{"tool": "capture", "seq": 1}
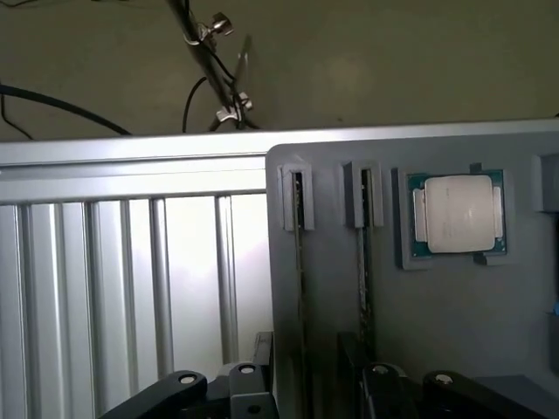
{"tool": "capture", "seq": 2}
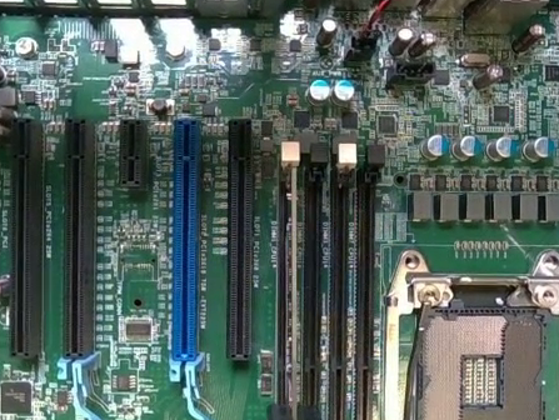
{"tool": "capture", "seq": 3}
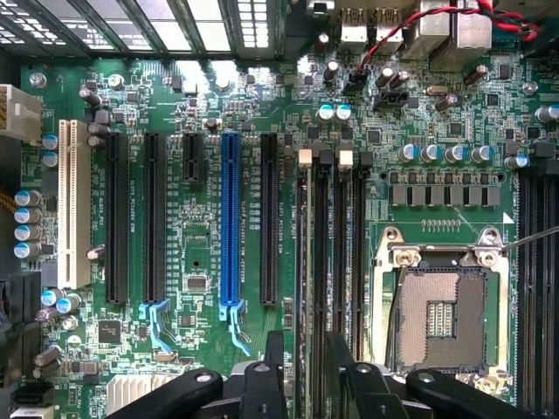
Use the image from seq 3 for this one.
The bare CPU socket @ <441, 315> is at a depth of 7.4 inches.
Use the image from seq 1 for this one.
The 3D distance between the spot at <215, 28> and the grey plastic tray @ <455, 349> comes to 15.2 inches.
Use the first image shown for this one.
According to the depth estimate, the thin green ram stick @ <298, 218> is 7.1 inches from the camera.
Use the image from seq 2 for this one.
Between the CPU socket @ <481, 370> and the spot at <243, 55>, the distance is 6.1 inches.
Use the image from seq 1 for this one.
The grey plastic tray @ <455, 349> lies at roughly 7.9 inches from the camera.
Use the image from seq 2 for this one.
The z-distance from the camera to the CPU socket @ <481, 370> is 7.6 inches.
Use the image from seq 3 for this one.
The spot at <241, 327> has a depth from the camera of 7.4 inches.
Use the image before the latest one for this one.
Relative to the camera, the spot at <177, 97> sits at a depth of 7.6 inches.
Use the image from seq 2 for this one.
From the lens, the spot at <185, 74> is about 7.7 inches away.
